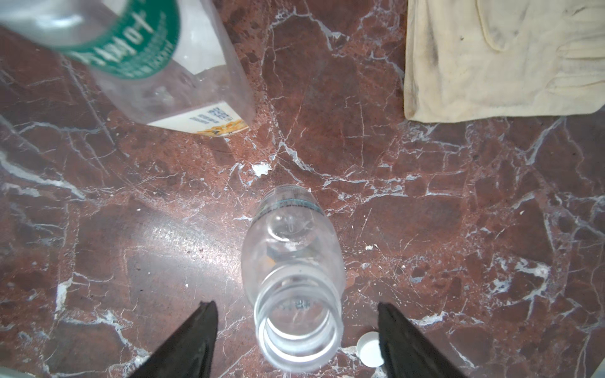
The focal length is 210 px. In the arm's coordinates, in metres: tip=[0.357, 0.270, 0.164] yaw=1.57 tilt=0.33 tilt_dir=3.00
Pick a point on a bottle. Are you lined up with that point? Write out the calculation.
Bottle: at (293, 265)
Spot straight below the gripper: (296, 312)
Error right in the picture: about -0.002 m
Error up in the picture: about 0.016 m
Picture right, in the arm's axes = (cos(yaw), sin(yaw)) = (cos(1.57), sin(1.57)) = (0.001, 1.000)
Picture up, in the arm's axes = (-sin(yaw), cos(yaw)) = (-1.000, 0.001)
Move = error right * picture right + error up * picture up = -0.002 * (0.001, 1.000) + 0.016 * (-1.000, 0.001) = (-0.016, -0.002) m
New position = tip + move = (0.357, 0.270) + (-0.016, -0.002) = (0.341, 0.268) m
Length of the move = sqrt((-0.016)^2 + (-0.002)^2) = 0.016 m
Lined up (within 0.02 m)? 0.016 < 0.02, so yes
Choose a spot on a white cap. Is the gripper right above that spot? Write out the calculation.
White cap: at (368, 345)
Spot straight below the gripper: (296, 312)
Error right in the picture: about 0.101 m
Error up in the picture: about -0.157 m
Picture right, in the arm's axes = (cos(yaw), sin(yaw)) = (cos(1.57), sin(1.57)) = (0.001, 1.000)
Picture up, in the arm's axes = (-sin(yaw), cos(yaw)) = (-1.000, 0.001)
Move = error right * picture right + error up * picture up = 0.101 * (0.001, 1.000) + (-0.157) * (-1.000, 0.001) = (0.157, 0.101) m
New position = tip + move = (0.357, 0.270) + (0.157, 0.101) = (0.514, 0.371) m
Length of the move = sqrt(0.157^2 + 0.101^2) = 0.187 m
Lined up (within 0.02 m)? 0.187 >= 0.02, so no
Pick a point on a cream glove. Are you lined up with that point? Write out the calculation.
Cream glove: at (498, 57)
Spot straight below the gripper: (296, 312)
Error right in the picture: about 0.222 m
Error up in the picture: about 0.166 m
Picture right, in the arm's axes = (cos(yaw), sin(yaw)) = (cos(1.57), sin(1.57)) = (0.001, 1.000)
Picture up, in the arm's axes = (-sin(yaw), cos(yaw)) = (-1.000, 0.001)
Move = error right * picture right + error up * picture up = 0.222 * (0.001, 1.000) + 0.166 * (-1.000, 0.001) = (-0.166, 0.222) m
New position = tip + move = (0.357, 0.270) + (-0.166, 0.222) = (0.191, 0.492) m
Length of the move = sqrt((-0.166)^2 + 0.222^2) = 0.277 m
Lined up (within 0.02 m)? 0.277 >= 0.02, so no
